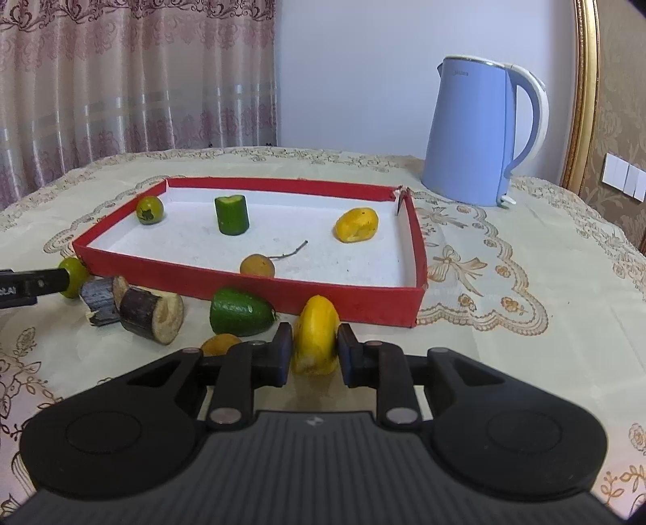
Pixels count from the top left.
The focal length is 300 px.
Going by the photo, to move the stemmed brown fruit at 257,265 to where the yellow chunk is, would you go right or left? Right.
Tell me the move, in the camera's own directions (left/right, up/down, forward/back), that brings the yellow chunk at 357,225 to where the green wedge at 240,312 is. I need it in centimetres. Left 8.6 cm, then down 6.4 cm, then back 10.7 cm.
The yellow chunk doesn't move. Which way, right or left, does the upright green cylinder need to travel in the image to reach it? Right.
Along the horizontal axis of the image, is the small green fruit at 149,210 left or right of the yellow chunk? Left.
